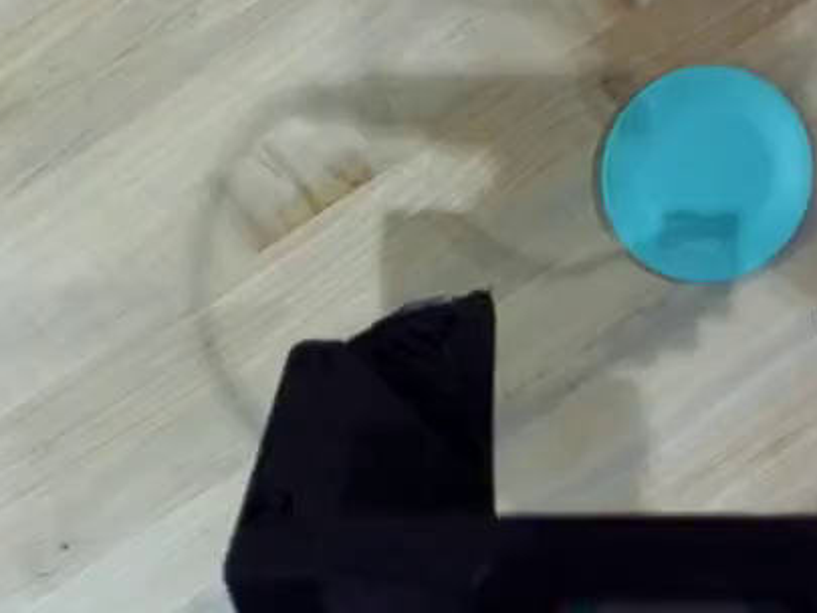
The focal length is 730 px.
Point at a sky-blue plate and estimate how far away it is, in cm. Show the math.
Location: (709, 156)
Opposite edges: (706, 67), (706, 281)
Apparent size = 281 - 67 = 214 px
Real size ≈ 11.4 cm
Distance from the camera = focal length × real size / apparent size = 730 × 11.4 / 214 = 38.9 cm
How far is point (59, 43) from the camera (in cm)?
36.8
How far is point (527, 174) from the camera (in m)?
0.393
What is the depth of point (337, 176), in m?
0.385
